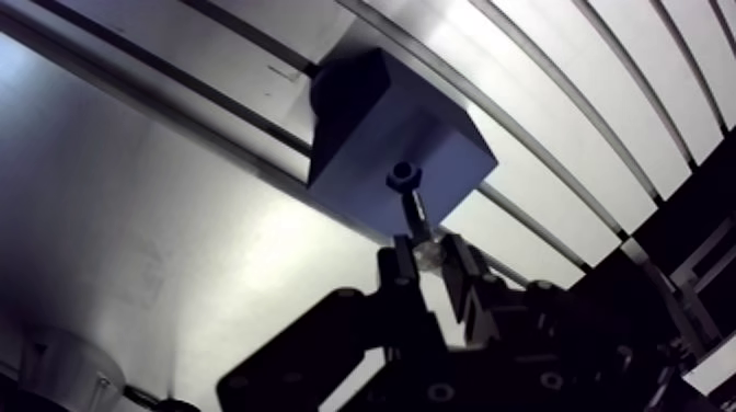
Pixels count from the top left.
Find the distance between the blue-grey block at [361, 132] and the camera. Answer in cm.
20.3
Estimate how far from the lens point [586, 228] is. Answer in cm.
33.5
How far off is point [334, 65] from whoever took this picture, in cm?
24.7
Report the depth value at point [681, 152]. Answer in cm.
29.6
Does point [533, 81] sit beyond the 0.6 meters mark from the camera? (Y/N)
N
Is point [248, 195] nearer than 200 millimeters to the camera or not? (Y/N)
N
